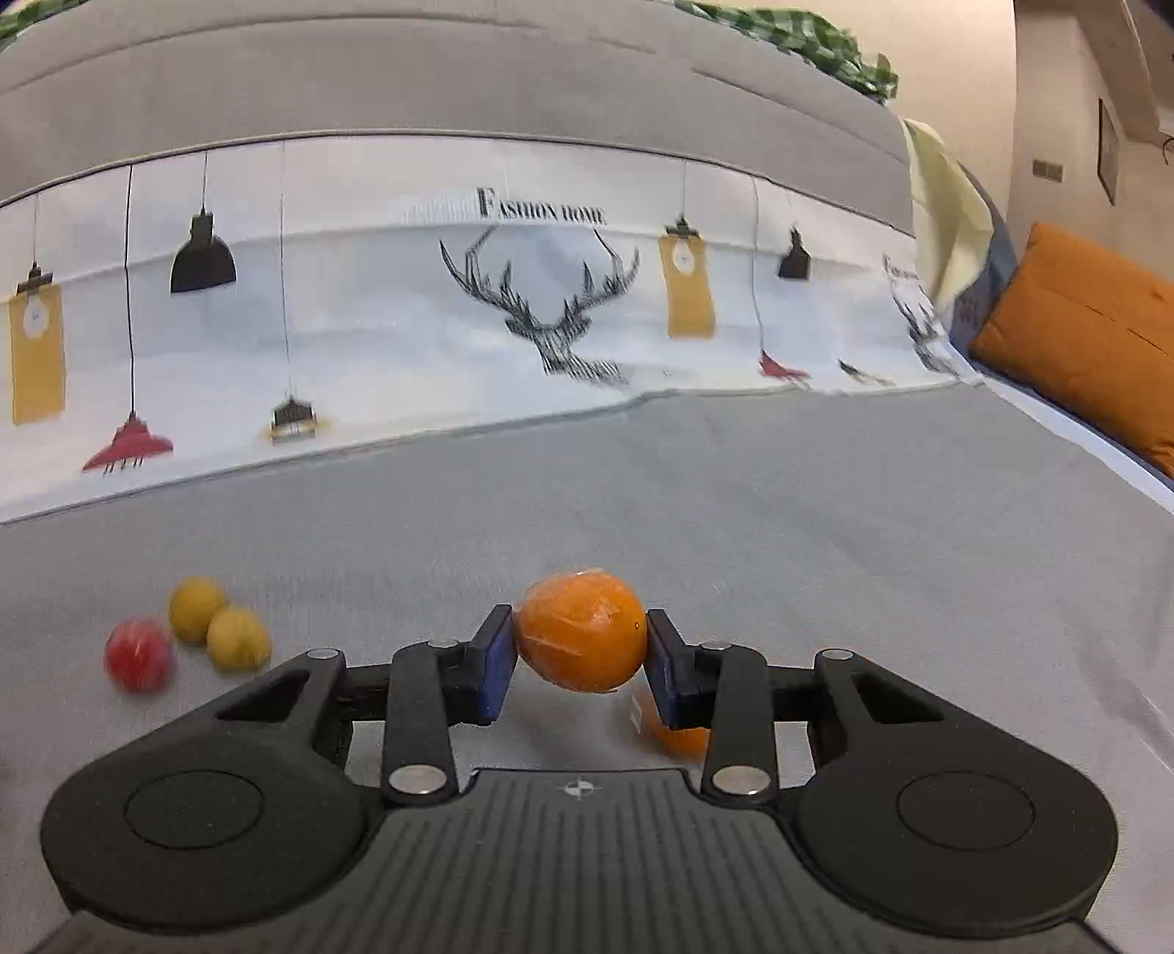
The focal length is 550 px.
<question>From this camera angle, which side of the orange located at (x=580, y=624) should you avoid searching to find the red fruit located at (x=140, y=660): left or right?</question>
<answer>Right</answer>
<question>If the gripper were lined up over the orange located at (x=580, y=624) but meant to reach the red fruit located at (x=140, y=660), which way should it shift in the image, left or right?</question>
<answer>Left</answer>
